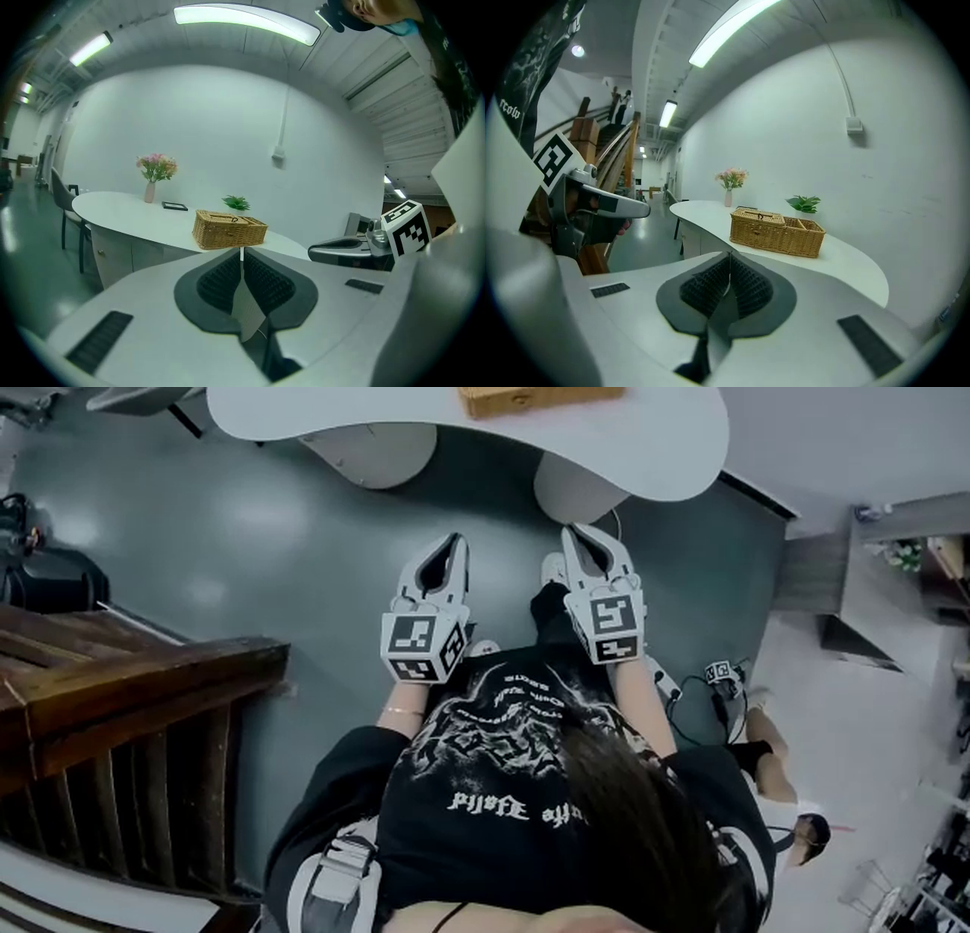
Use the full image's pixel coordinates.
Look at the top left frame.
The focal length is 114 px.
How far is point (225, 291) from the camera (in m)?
0.074
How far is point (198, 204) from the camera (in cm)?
84.6
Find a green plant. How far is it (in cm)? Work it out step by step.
Location: (237, 203)
Endpoints: (224, 202), (250, 205)
Apparent size = sqrt((250 - 224)**2 + (205 - 202)**2) = 26 px
True size ~ 16.2 cm
Distance from the camera = focal length * true size / apparent size = 114 * 16.2 / 26 = 71.0 cm
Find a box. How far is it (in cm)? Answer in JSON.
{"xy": [228, 228], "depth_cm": 39.2}
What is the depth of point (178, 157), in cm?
82.7
